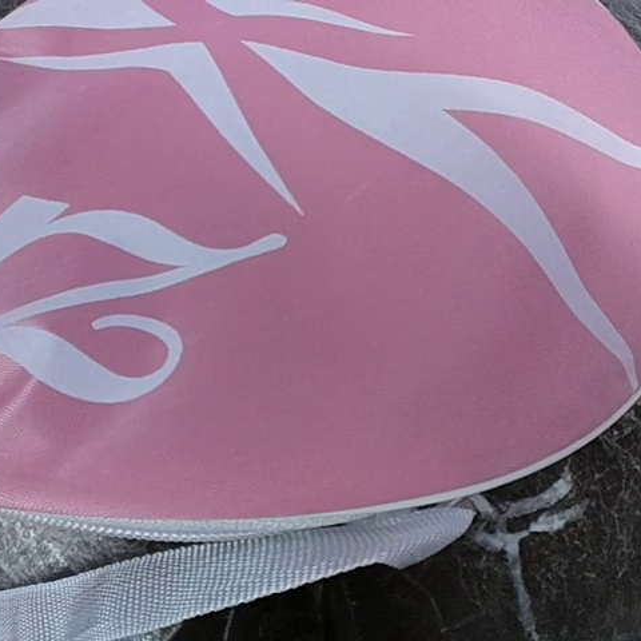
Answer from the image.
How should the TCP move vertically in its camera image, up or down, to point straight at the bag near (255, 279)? up
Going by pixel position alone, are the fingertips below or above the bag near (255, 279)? below
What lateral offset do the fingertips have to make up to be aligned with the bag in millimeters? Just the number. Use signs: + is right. -9
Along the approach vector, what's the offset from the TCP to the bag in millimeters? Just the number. 40
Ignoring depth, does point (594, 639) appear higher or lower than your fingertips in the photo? lower
